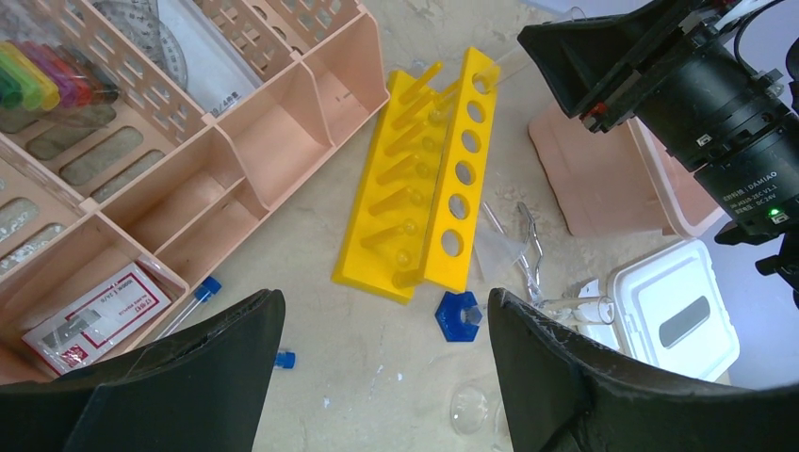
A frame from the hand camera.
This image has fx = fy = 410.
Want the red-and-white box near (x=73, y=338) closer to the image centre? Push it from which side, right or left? Left.
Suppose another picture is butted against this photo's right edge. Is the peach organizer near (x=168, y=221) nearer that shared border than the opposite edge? No.
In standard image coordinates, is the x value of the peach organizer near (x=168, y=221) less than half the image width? Yes.
